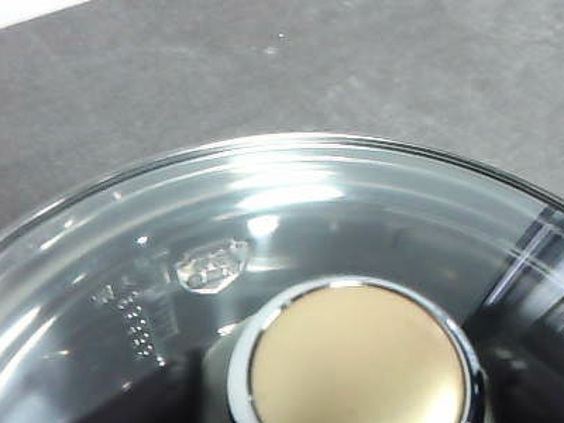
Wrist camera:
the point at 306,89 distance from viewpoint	48.6 cm
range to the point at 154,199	20.9 cm
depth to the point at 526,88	48.9 cm
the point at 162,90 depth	48.1 cm
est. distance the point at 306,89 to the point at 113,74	14.2 cm
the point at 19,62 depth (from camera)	50.0 cm
